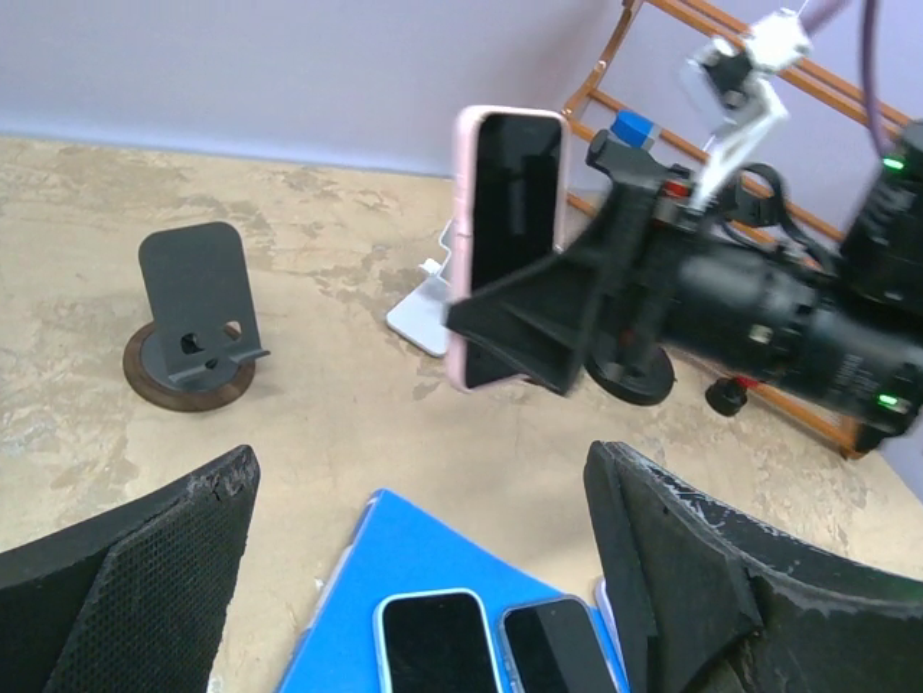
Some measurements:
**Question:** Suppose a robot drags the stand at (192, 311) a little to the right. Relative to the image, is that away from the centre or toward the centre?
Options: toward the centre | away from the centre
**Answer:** toward the centre

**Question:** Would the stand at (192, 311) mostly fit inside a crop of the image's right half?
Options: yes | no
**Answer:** no

